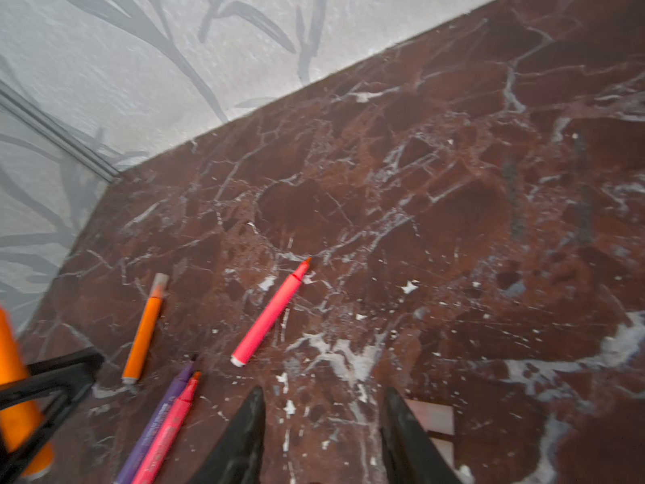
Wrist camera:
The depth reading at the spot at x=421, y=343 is 216 millimeters.
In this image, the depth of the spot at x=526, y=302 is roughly 200 millimeters.
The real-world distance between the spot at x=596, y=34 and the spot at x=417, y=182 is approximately 234 millimeters.
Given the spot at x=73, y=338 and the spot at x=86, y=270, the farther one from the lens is the spot at x=86, y=270.
